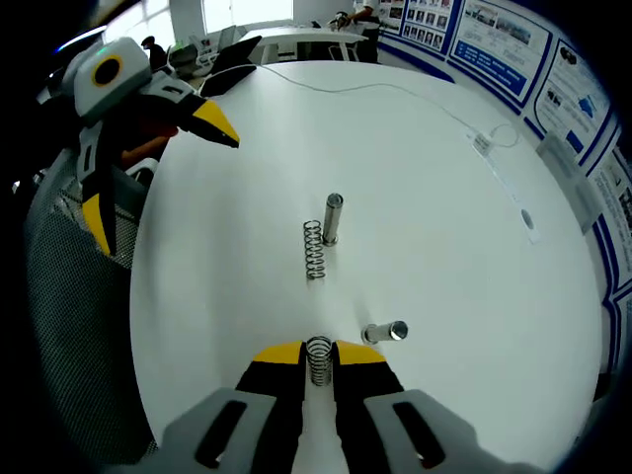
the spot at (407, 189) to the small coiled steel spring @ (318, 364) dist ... 21 cm
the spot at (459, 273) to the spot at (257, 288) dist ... 20 cm
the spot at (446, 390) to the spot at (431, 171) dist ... 27 cm
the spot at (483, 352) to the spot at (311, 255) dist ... 21 cm
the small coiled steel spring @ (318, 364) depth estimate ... 12 cm
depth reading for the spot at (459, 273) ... 18 cm
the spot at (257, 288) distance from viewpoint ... 17 cm
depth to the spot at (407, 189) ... 23 cm
